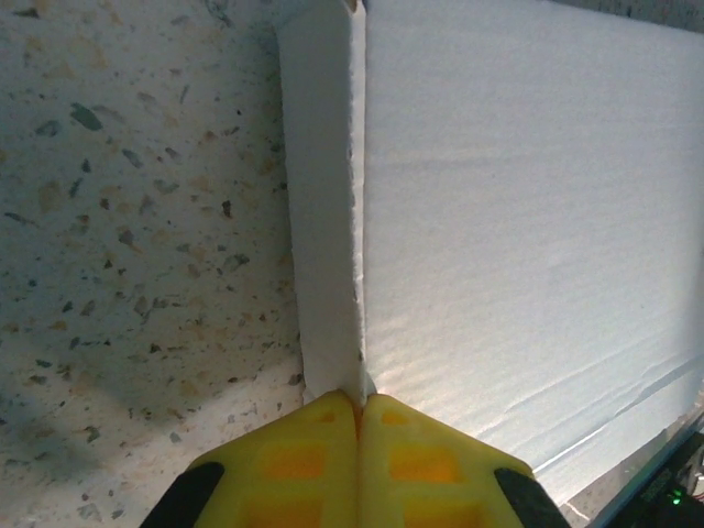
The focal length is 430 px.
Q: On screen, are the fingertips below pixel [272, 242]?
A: yes
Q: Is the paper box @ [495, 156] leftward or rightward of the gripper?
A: right
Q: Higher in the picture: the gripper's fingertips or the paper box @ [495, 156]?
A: the paper box @ [495, 156]
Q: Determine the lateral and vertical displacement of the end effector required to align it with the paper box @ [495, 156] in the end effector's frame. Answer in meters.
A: right: 0.029 meters, up: 0.052 meters
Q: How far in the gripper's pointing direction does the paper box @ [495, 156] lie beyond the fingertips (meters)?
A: approx. 0.024 meters
